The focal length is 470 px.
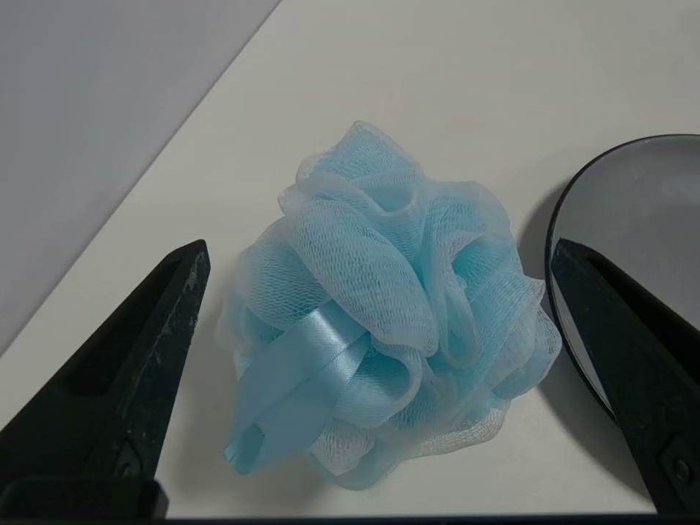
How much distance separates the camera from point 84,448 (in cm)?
6.4

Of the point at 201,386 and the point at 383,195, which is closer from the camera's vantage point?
the point at 383,195

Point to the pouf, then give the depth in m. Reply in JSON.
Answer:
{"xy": [382, 307], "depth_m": 0.140}

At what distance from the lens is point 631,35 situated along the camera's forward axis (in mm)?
373

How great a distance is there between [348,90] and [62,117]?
18.7 centimetres

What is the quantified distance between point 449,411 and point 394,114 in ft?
0.754

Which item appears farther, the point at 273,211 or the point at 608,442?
the point at 273,211

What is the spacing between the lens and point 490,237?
0.548ft

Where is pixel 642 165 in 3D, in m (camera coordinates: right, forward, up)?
(0.186, 0.300, 0.061)

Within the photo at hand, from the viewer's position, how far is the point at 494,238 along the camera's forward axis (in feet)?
0.551

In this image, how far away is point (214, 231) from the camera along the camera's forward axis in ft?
0.948

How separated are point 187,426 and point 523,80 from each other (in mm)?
324

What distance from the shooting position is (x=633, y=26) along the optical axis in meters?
0.377

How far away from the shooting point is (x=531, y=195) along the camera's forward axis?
1.005 ft

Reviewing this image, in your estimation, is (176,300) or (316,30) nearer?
(176,300)

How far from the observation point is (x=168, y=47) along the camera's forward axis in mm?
278

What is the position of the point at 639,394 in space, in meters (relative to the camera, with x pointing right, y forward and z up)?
(0.054, 0.088, -0.025)

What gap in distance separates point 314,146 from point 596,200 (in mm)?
181
